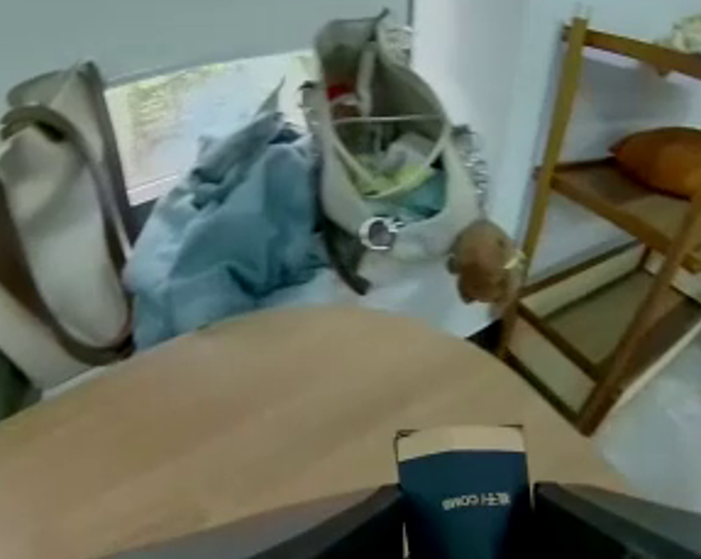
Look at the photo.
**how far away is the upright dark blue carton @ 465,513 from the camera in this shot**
About 76mm from the camera.

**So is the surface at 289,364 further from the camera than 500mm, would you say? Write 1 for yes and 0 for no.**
0

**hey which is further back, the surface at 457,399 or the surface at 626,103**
It's the surface at 626,103.

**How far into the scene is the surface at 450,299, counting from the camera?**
Looks like 634mm.

